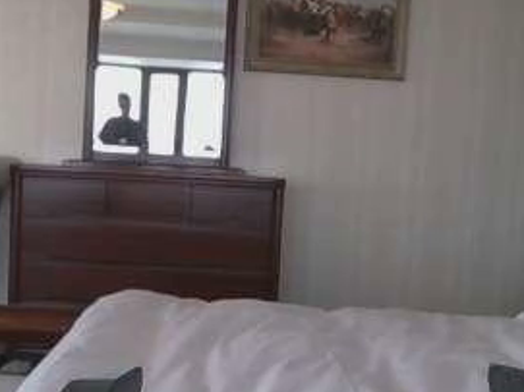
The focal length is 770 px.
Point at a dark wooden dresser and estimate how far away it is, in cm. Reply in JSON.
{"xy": [99, 230], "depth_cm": 325.7}
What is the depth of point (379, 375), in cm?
127.5
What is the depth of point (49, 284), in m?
3.25
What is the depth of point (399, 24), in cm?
381.4
